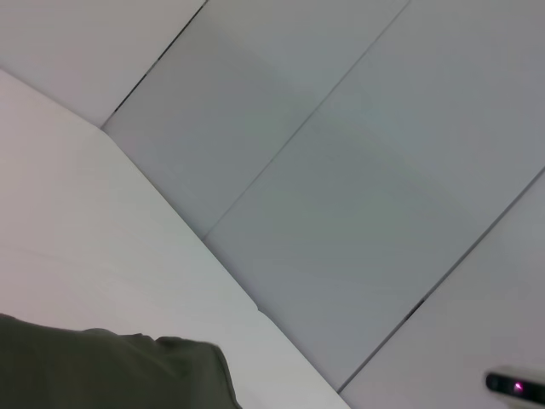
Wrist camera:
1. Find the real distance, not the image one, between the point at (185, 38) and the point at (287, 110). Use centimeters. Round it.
32 cm
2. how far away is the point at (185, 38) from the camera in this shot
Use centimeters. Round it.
116 cm
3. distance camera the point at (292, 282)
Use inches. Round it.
37 in
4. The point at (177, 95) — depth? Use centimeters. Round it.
114 cm
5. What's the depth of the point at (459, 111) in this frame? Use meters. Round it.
0.89 m
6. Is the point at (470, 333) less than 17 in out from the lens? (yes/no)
no
